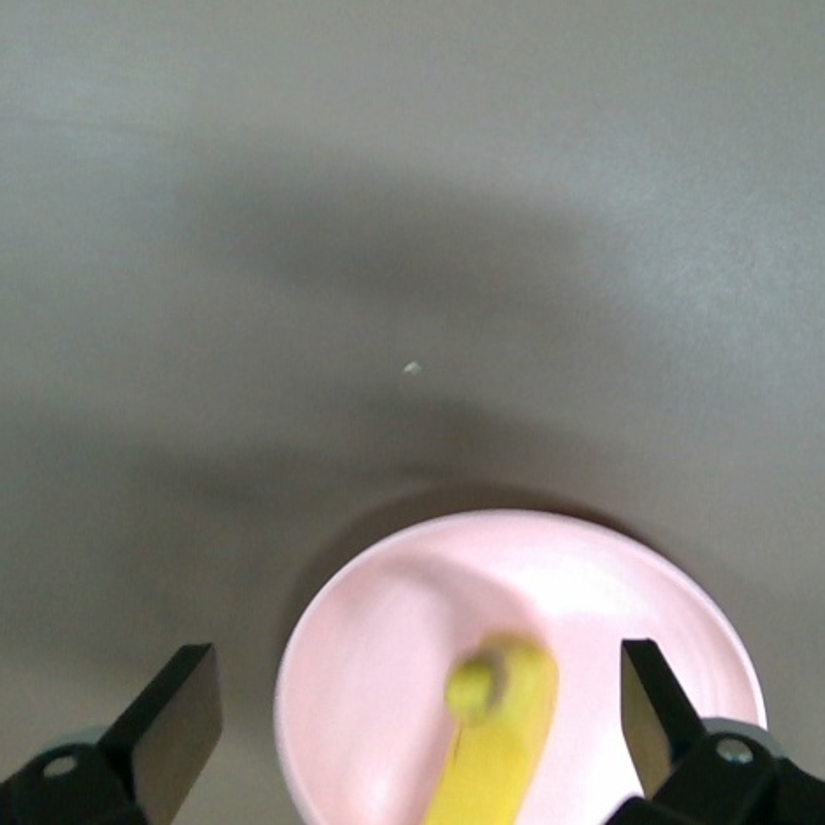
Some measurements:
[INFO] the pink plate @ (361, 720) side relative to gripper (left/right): Left
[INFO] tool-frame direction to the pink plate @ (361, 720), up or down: Down
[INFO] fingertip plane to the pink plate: 0.12 metres
